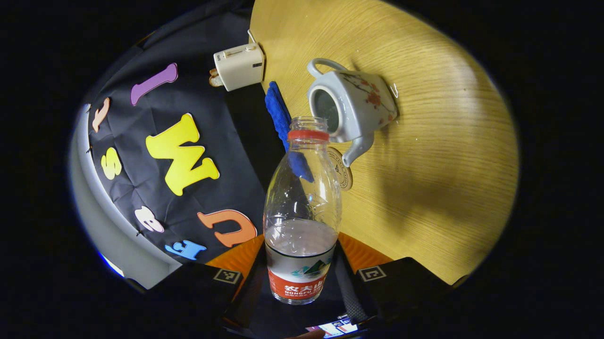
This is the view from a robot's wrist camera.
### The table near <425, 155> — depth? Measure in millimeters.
113

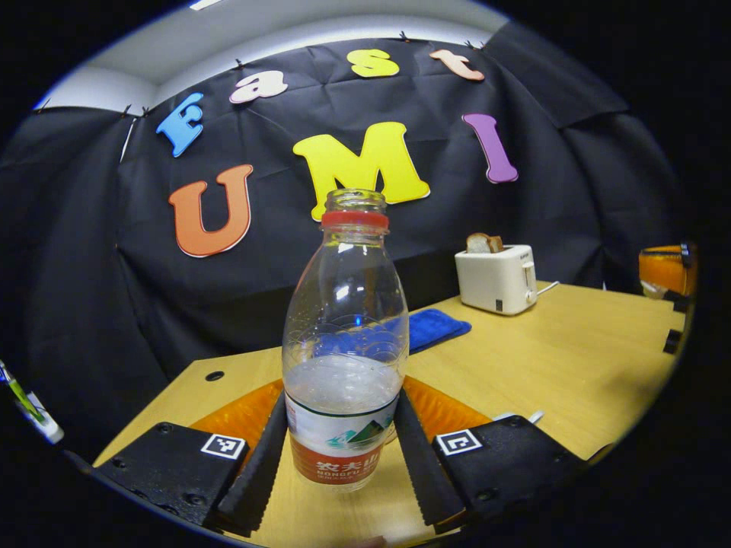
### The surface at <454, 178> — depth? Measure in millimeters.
633

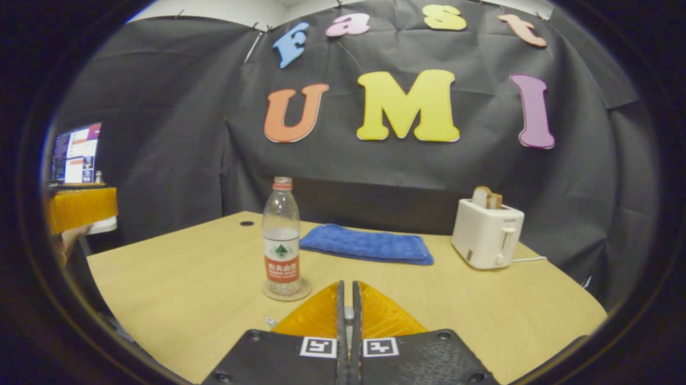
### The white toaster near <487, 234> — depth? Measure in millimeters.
381

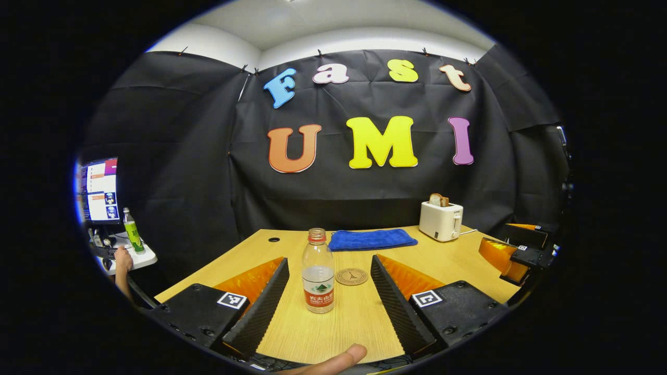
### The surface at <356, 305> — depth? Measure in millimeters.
269

